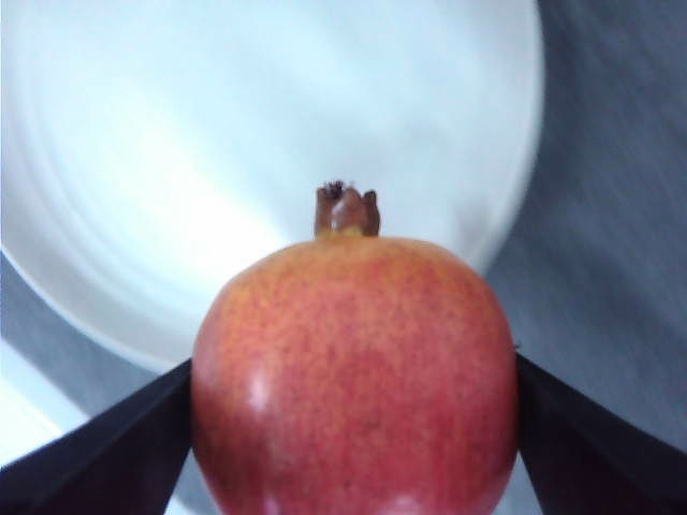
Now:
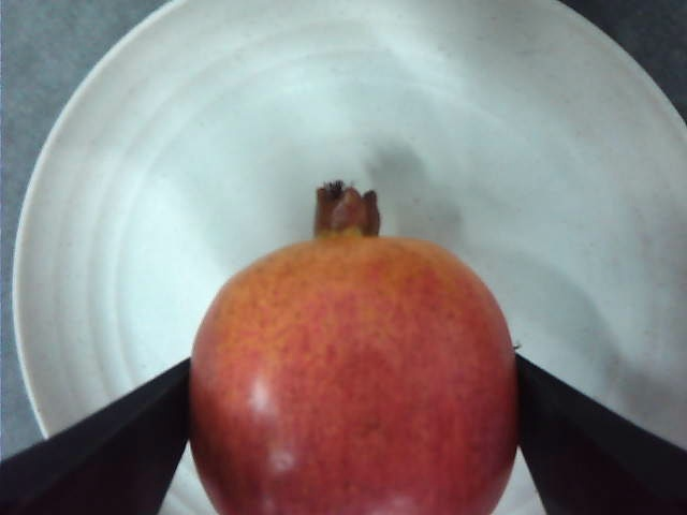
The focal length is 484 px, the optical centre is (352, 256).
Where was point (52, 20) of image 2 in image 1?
out of view
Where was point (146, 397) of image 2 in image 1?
on the gripper
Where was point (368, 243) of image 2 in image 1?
moved
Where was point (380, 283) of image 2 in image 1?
moved
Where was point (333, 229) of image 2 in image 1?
moved
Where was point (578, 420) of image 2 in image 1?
on the gripper
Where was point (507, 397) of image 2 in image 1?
on the gripper
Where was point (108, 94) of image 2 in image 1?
out of view
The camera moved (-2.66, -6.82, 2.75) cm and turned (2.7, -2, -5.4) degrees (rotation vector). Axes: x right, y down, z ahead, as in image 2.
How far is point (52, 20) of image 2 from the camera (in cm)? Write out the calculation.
Same point in image 1: out of view, so can't triangulate
Depth by eye ~ 15.2 cm
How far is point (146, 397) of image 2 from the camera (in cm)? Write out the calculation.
Same point in image 1: it moves with the camera, so can't triangulate
Depth by eye ~ 10.1 cm
